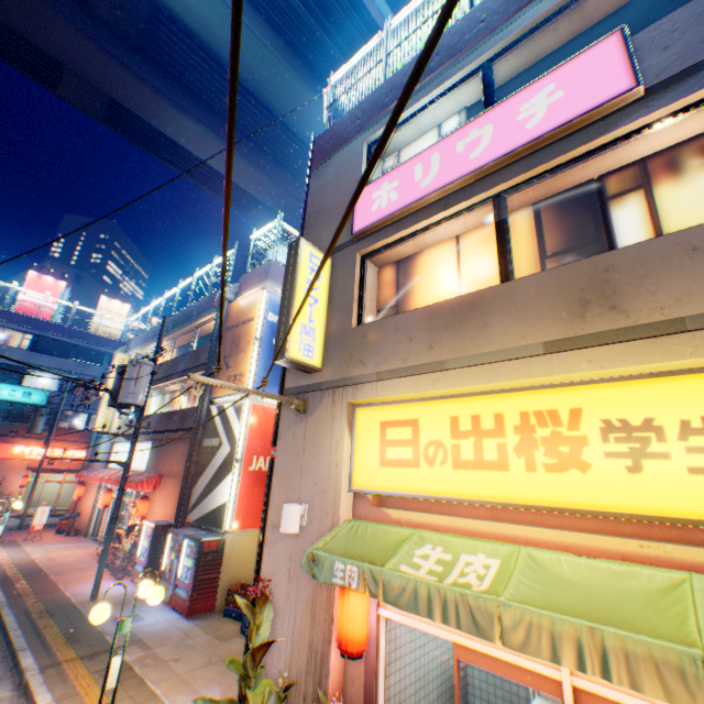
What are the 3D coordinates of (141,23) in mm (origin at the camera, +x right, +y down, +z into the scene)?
(-10847, -16907, 18125)

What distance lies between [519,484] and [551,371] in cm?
135

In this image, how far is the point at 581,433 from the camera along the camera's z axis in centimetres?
379

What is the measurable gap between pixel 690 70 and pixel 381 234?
438 centimetres

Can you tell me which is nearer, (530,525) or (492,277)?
(530,525)

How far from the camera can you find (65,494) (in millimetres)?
32938

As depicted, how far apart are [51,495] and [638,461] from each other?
143ft

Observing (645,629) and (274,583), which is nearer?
(645,629)

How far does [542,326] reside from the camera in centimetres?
427

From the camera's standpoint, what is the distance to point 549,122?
4840 millimetres

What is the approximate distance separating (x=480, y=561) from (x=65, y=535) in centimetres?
2593

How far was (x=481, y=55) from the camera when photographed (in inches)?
249

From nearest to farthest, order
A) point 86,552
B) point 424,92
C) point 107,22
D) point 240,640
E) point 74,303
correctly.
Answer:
point 424,92, point 240,640, point 86,552, point 107,22, point 74,303

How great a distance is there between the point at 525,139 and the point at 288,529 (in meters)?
6.81

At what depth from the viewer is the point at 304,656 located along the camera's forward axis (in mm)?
5152

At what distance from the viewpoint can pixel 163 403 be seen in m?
21.2

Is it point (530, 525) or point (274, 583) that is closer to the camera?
point (530, 525)

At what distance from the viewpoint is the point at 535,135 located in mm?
4930

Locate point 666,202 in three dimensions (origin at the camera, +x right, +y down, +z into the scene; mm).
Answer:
(3855, -1829, 4320)

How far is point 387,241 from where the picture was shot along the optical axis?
6.64 meters

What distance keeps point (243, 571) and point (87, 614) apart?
431cm

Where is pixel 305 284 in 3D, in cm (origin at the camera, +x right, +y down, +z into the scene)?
(-90, -131, 680)

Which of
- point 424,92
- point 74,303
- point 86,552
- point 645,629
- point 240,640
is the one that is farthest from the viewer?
point 74,303
